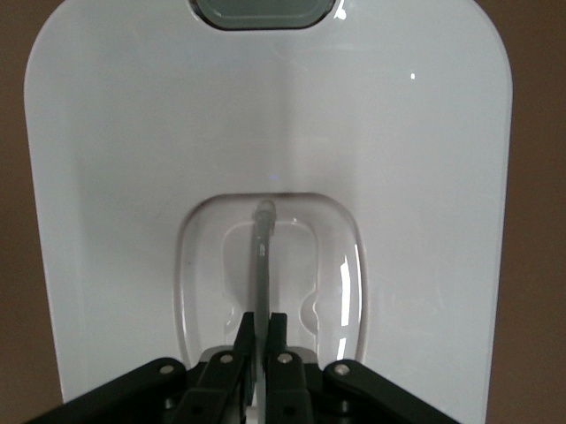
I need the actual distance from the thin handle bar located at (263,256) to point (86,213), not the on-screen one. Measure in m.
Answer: Just about 0.09 meters.
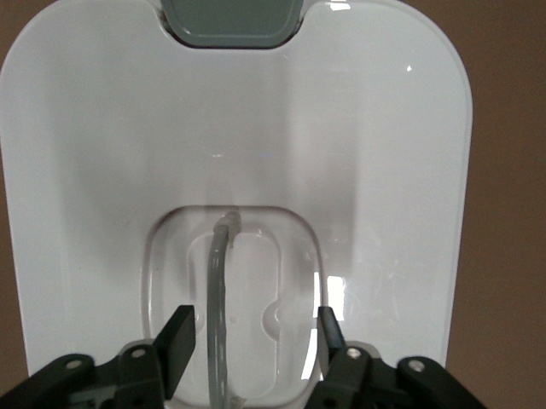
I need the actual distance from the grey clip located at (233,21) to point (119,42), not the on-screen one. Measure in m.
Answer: Just about 0.05 meters.
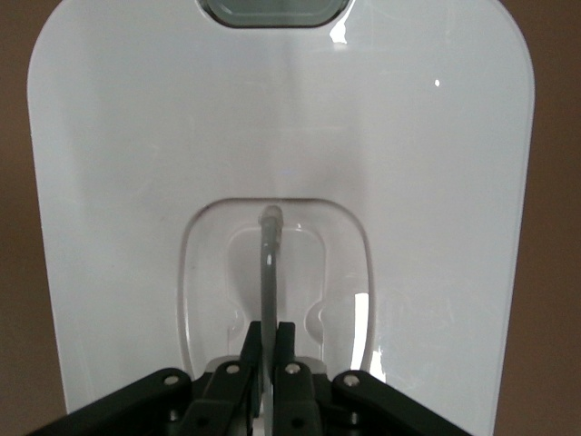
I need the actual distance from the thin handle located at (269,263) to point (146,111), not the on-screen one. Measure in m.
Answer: Just about 0.09 meters.
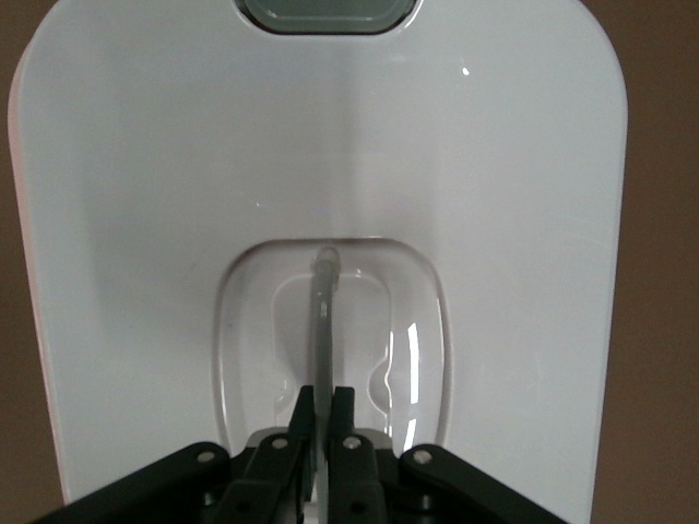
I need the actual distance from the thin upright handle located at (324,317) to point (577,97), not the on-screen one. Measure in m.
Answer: Just about 0.12 meters.
